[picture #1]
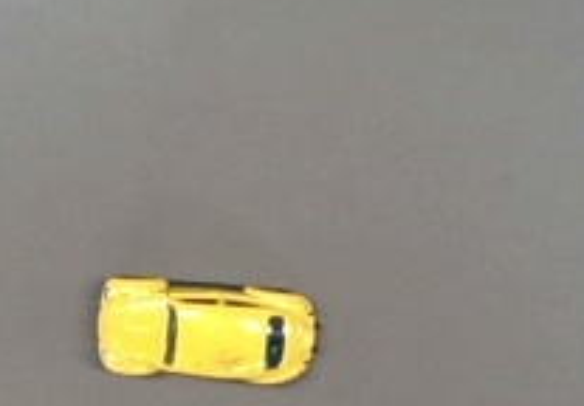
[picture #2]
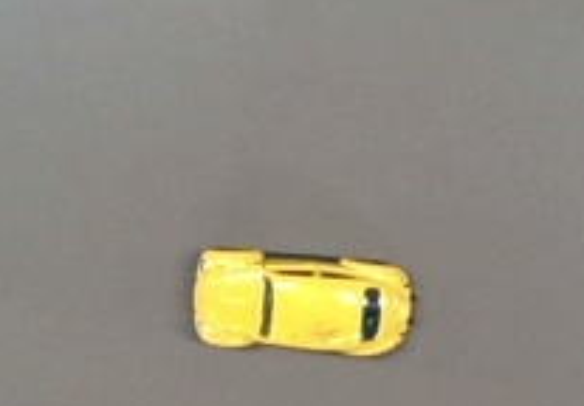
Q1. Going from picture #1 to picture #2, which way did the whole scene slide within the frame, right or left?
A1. right

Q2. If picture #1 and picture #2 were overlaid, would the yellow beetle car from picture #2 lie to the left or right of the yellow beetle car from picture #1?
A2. right

